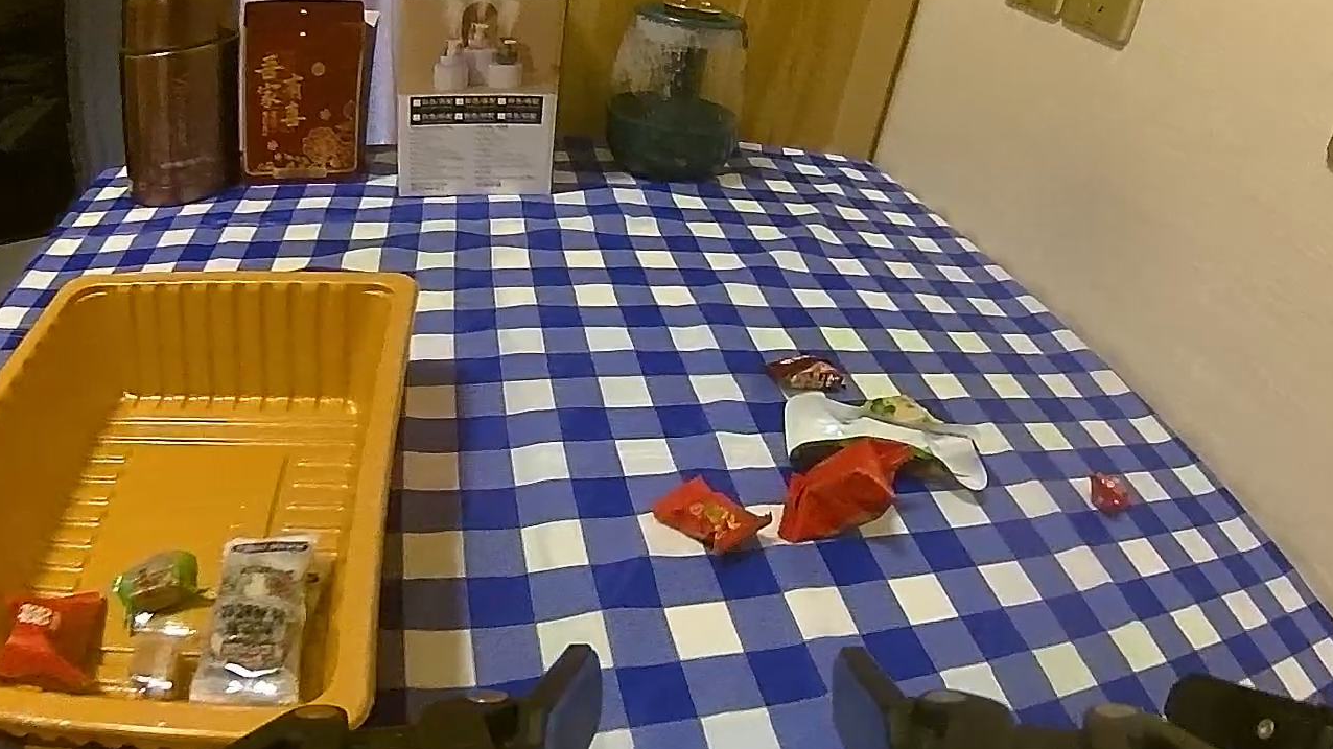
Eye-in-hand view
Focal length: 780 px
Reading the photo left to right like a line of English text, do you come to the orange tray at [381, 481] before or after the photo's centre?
before
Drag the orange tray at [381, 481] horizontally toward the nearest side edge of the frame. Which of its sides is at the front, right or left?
left
